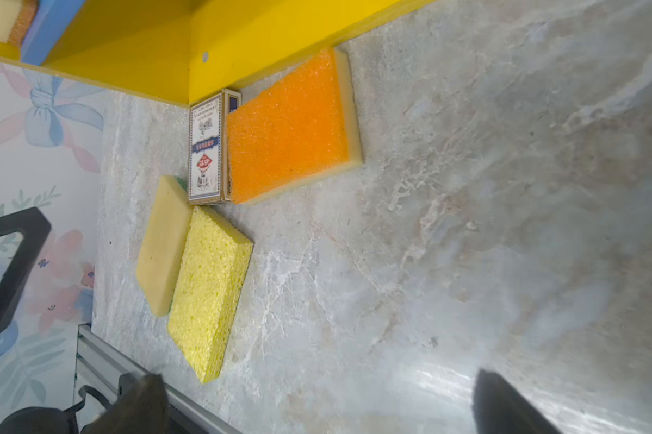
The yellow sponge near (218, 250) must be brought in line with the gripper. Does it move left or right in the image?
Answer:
Right.
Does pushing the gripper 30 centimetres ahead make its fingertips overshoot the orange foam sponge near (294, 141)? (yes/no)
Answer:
Yes.
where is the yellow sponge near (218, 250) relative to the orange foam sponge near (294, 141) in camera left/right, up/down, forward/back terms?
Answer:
Left by 6.6 centimetres, down by 7.7 centimetres, forward by 6.0 centimetres.
